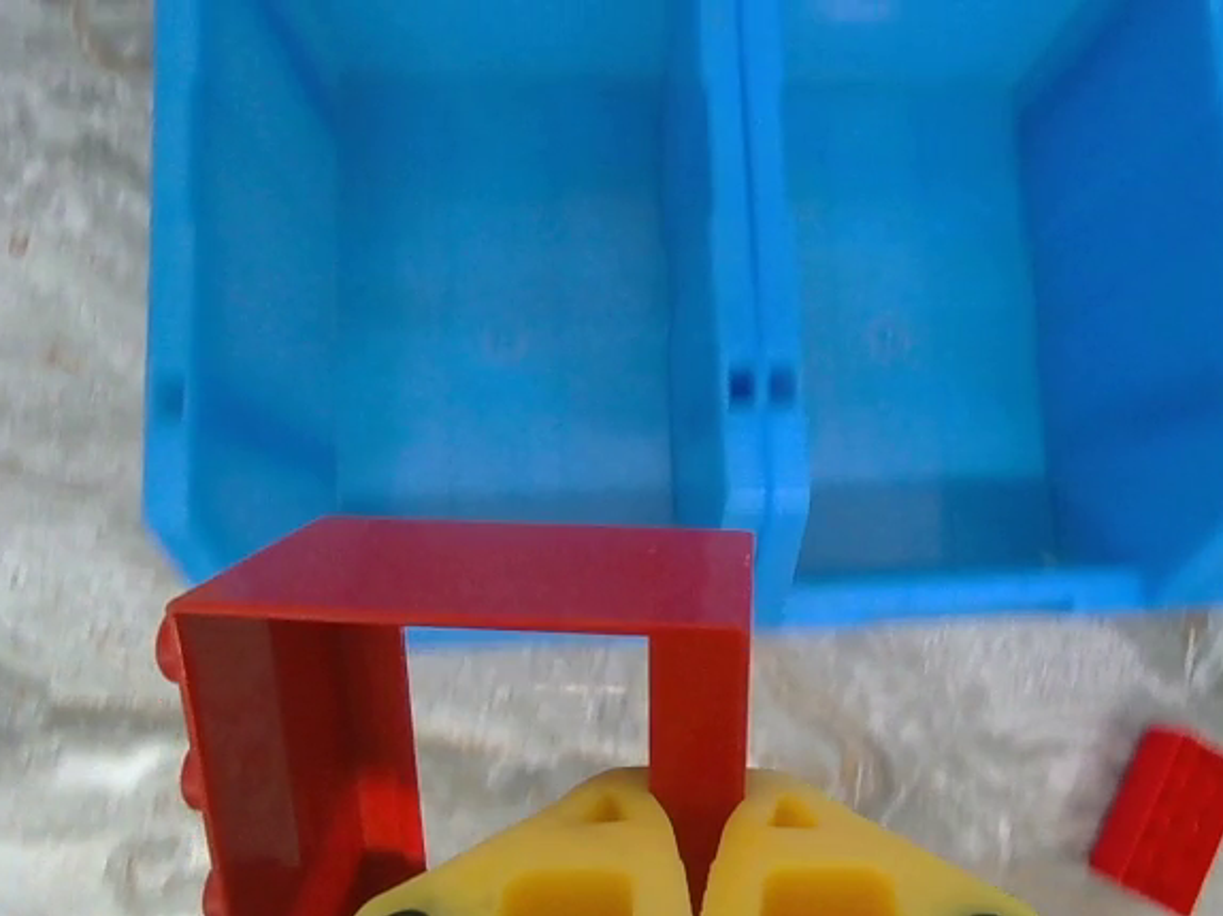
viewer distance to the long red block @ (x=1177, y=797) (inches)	12.2
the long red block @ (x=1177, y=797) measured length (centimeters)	6.0
